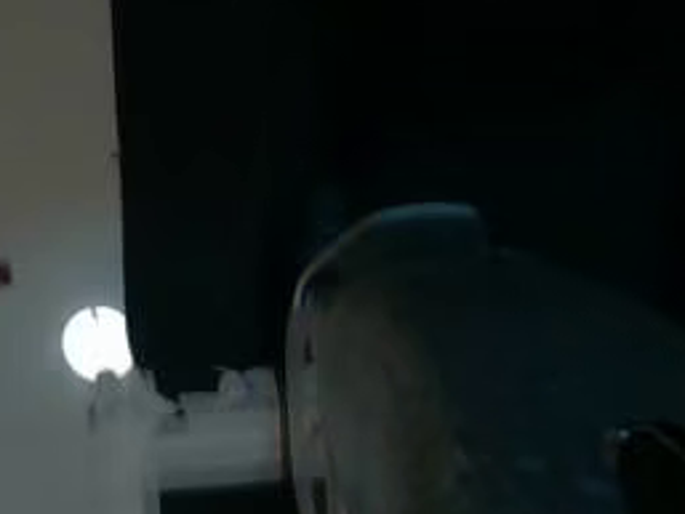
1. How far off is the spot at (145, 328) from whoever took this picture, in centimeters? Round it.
60 cm
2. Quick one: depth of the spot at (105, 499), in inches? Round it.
25 in
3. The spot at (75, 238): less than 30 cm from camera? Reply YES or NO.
NO
